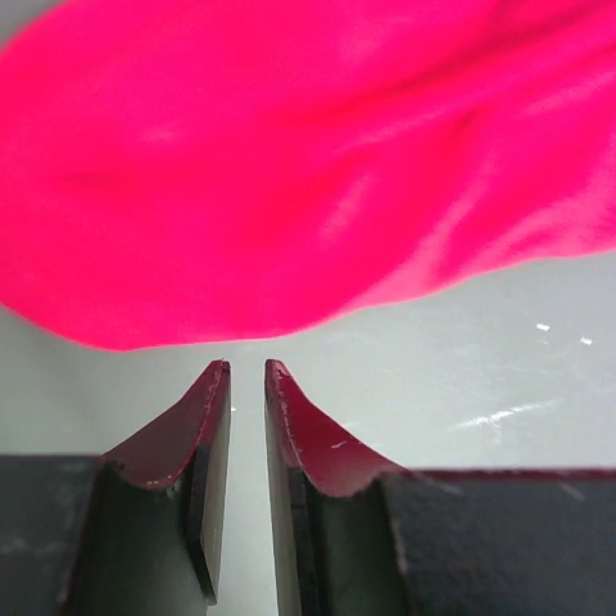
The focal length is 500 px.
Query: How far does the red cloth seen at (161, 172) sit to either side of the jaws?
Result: Left by 2.7 centimetres
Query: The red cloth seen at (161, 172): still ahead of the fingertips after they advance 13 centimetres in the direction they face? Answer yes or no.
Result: No
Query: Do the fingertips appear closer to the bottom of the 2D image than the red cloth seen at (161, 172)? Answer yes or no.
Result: Yes
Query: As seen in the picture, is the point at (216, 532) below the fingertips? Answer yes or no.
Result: Yes
